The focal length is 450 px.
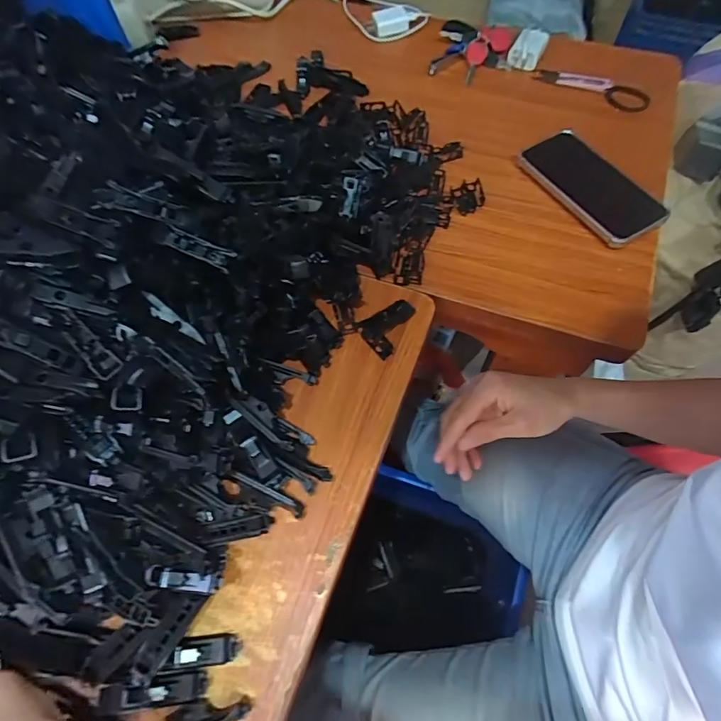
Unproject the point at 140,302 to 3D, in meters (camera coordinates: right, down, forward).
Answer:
(-0.183, -0.048, 0.373)

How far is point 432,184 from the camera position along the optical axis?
20.73 inches

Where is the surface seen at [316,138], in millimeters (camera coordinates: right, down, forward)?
(-50, -256, 520)

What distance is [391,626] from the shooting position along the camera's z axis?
716 mm

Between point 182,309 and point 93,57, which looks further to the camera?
point 93,57

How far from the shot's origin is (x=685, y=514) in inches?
11.92

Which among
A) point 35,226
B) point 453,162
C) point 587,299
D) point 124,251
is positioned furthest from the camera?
point 453,162

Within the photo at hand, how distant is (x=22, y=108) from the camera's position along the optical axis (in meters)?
0.390

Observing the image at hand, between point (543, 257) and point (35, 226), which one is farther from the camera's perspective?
point (543, 257)

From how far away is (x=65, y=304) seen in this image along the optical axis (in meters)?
0.334

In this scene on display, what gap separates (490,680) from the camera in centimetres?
44.1

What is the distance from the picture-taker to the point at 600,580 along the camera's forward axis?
370 mm

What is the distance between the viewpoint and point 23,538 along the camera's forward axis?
32.9 cm

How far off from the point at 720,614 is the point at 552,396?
0.175 m

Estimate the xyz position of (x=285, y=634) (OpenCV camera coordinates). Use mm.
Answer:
(-57, 207, 341)

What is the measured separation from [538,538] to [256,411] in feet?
1.107

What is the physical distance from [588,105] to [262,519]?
62.5 cm

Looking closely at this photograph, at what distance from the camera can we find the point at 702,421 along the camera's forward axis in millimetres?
378

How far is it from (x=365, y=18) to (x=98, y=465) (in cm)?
71.6

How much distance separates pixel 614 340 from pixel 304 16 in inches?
24.74

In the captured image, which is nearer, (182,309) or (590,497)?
(182,309)

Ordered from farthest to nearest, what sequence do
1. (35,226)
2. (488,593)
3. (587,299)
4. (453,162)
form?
(488,593) > (453,162) > (587,299) > (35,226)

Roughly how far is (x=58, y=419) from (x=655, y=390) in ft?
1.544
